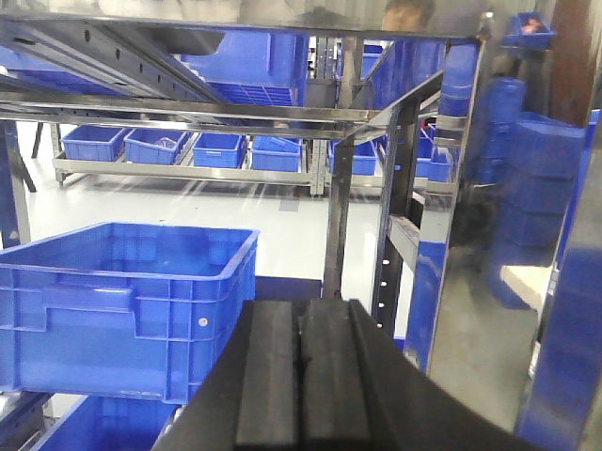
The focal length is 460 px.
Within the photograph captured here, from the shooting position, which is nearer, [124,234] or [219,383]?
[219,383]

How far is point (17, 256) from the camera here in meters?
0.645

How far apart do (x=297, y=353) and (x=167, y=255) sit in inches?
35.04

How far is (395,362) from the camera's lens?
90mm

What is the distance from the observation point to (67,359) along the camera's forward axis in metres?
0.575

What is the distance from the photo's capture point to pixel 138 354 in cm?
56.9

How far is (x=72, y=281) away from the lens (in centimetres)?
55.4

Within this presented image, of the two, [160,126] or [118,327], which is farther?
[160,126]

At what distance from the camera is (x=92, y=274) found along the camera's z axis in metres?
0.551

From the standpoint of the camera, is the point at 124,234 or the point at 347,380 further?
the point at 124,234

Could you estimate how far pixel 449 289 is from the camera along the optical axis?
207mm

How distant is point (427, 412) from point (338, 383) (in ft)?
0.062

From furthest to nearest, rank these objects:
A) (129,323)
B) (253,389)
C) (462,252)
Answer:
(129,323) > (462,252) > (253,389)

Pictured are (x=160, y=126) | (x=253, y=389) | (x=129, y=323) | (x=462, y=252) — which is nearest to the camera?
(x=253, y=389)

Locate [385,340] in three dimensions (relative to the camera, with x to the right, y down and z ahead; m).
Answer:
(0.018, 0.027, 0.097)

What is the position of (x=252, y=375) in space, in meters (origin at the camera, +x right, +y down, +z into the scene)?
(-0.009, 0.031, 0.087)

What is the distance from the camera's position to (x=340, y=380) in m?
0.088

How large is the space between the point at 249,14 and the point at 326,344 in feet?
0.463

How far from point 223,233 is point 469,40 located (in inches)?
31.36

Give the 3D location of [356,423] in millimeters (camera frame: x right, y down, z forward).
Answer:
(9, 35, 77)

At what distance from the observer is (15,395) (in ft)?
1.882

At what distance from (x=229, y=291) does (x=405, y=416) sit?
553 millimetres

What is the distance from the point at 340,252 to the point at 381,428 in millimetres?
889
